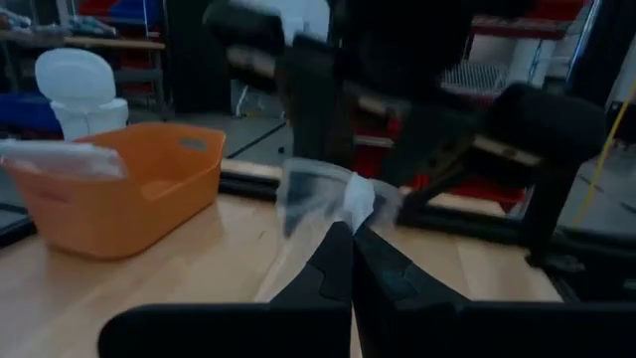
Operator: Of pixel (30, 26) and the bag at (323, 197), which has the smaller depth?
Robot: The bag at (323, 197) is nearer.
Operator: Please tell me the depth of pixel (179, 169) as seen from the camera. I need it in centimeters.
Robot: Pixel (179, 169) sits about 62.9 cm away.
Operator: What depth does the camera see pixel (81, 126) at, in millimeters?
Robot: About 2176 mm.
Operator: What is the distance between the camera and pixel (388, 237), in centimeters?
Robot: It's 52.5 cm away.
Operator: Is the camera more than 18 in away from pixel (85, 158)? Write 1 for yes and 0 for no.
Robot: 0
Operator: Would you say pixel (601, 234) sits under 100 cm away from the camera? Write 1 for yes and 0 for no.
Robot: 1
